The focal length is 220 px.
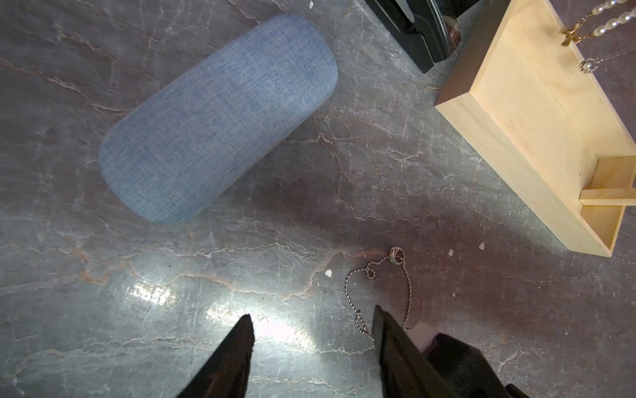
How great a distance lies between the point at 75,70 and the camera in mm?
135

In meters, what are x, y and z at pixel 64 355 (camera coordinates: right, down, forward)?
(-0.153, 0.090, 0.136)

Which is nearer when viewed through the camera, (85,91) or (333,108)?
(85,91)

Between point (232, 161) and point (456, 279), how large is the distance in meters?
0.255

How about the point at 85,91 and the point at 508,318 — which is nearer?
the point at 85,91

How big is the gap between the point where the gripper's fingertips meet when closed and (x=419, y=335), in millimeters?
70

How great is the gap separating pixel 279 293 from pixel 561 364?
16.87 inches

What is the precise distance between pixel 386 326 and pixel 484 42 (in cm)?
26.1

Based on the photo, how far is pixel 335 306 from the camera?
19.6cm

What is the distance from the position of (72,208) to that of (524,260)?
0.446 m

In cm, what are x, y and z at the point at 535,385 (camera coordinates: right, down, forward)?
(29.3, 23.3, 29.6)

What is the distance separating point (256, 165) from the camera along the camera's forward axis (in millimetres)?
173

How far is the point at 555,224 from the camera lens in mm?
287

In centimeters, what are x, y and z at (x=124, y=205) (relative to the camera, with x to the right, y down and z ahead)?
(-12.3, 0.5, 14.4)

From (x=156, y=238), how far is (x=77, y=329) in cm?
6.6

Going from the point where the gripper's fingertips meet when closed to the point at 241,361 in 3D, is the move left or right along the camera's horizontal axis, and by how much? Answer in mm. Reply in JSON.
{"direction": "left", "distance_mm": 27}

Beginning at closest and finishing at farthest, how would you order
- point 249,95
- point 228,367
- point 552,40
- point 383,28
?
point 228,367, point 249,95, point 383,28, point 552,40

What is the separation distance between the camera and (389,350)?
0.081 m

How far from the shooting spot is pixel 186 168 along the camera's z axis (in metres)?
0.126

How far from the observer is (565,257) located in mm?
316

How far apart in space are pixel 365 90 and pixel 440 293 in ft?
0.685

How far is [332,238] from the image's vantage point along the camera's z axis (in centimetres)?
19.4

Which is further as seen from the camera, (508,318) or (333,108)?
(508,318)

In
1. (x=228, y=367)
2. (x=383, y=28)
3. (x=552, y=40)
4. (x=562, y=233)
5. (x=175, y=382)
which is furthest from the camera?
(x=562, y=233)

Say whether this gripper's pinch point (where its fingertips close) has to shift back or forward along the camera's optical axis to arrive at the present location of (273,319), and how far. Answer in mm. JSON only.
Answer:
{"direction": "forward", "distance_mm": 83}

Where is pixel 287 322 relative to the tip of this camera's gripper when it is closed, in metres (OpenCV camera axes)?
(-0.023, 0.045, 0.087)

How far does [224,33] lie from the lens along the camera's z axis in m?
0.162
